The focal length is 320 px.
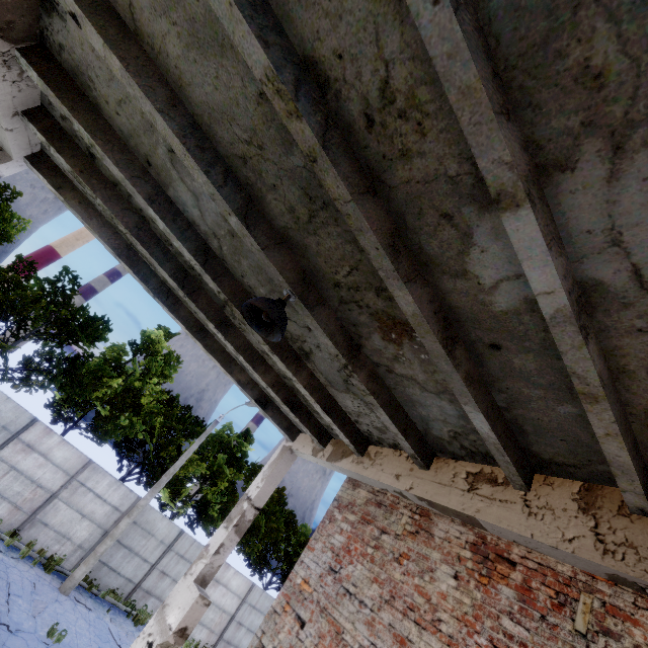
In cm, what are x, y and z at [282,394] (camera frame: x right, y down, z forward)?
(-74, 127, 584)

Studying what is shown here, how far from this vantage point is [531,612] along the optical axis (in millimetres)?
3455

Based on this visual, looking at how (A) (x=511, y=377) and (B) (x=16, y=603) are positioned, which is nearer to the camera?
(A) (x=511, y=377)

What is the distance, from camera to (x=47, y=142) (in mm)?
4152

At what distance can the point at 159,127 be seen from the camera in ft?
9.62

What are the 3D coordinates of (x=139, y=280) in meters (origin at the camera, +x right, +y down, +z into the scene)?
(-3.19, -0.74, 5.60)

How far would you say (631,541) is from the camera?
2879mm

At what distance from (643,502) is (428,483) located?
7.19ft

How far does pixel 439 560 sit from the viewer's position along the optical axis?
171 inches

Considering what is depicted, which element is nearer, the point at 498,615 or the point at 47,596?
the point at 498,615

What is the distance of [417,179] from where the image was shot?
2334 mm

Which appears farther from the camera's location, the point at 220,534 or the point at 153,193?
the point at 220,534

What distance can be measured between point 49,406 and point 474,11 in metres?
22.6

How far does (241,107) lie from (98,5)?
1.39 m

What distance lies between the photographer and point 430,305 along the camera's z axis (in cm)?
284

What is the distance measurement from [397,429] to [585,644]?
2.54 metres

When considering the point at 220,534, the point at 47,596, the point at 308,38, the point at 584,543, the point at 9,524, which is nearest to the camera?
the point at 308,38

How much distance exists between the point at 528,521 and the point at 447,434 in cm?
118

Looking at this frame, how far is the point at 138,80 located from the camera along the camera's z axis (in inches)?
108

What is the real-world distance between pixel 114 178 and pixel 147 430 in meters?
19.8

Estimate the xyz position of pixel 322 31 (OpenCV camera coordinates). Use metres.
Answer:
(-0.01, -1.85, 2.05)

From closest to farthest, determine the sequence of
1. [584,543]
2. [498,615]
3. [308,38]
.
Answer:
[308,38] < [584,543] < [498,615]

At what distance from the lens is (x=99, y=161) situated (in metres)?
4.33
